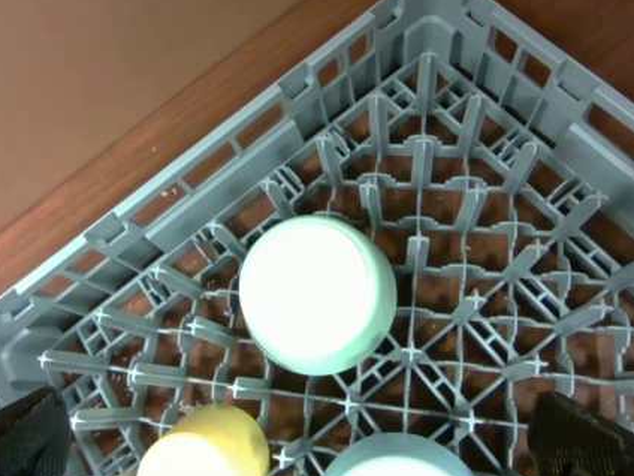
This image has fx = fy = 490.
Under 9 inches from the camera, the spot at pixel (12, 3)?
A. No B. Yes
A.
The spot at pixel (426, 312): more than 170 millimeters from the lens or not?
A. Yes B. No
A.
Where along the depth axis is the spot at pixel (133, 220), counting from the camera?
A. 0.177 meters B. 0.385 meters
B.
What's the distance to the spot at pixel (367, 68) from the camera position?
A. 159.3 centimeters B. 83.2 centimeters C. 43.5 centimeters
C.
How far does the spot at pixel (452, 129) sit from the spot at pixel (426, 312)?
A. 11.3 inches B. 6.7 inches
B.
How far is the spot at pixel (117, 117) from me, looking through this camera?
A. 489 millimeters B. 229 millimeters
A.
